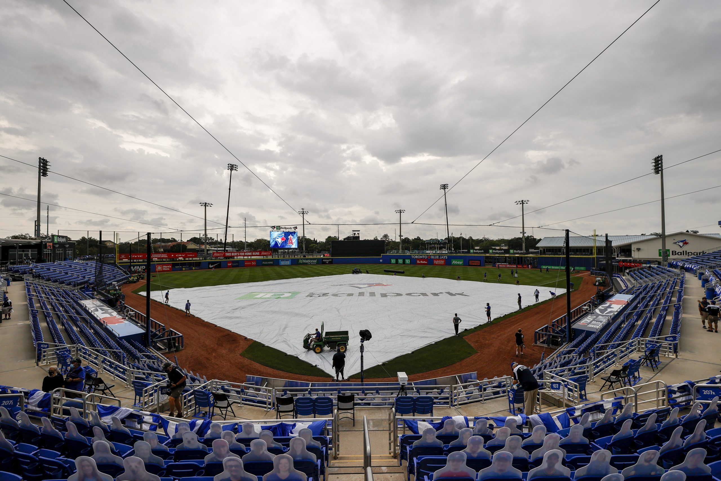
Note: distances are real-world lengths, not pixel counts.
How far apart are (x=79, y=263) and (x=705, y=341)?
223 ft

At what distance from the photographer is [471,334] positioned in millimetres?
21781

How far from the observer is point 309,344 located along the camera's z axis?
62.2 feet

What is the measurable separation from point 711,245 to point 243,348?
86142 millimetres

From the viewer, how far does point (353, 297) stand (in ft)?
113

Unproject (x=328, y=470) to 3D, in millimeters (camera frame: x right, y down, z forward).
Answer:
(-613, 4377, 6012)

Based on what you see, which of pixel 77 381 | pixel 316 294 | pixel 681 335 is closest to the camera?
pixel 77 381

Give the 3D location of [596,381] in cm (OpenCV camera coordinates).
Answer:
(853, 508, 1141)

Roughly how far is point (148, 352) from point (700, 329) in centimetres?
2796

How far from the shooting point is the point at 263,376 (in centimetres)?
1577

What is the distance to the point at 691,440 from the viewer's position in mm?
4852

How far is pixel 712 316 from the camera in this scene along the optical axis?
15.2m

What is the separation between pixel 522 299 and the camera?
33688 mm

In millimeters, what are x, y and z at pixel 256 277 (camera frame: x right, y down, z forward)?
(-17732, 6256, 54000)

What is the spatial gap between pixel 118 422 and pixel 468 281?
46.5m

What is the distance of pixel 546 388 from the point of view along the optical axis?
10.9 metres

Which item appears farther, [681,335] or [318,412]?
[681,335]

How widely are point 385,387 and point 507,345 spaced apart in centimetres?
1204

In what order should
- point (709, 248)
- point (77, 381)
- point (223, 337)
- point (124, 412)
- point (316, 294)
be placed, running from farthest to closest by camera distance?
point (709, 248), point (316, 294), point (223, 337), point (77, 381), point (124, 412)

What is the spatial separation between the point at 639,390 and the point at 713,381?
2.63m

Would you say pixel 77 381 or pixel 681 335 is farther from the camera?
pixel 681 335

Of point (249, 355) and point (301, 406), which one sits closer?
point (301, 406)

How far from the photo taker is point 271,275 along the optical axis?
184 ft
